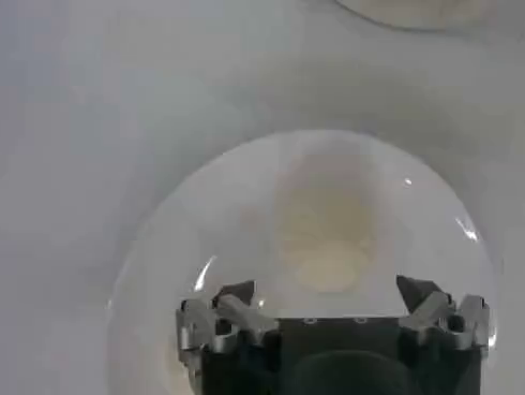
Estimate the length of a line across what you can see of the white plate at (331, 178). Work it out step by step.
Real size ≈ 27.6 cm
Edge pixels: (112, 297), (457, 199)
Size in the image = √((457 - 112)² + (297 - 199)²) = 359 px
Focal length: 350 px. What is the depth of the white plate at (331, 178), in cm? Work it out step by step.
Distance = focal length · real size / size in the image = 350 · 27.6 / 359 = 26.9 cm
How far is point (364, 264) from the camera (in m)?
0.294
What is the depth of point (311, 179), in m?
0.278
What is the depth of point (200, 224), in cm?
25.7
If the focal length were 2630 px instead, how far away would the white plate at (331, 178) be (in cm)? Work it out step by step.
Distance = focal length · real size / size in the image = 2630 · 27.6 / 359 = 202.2 cm
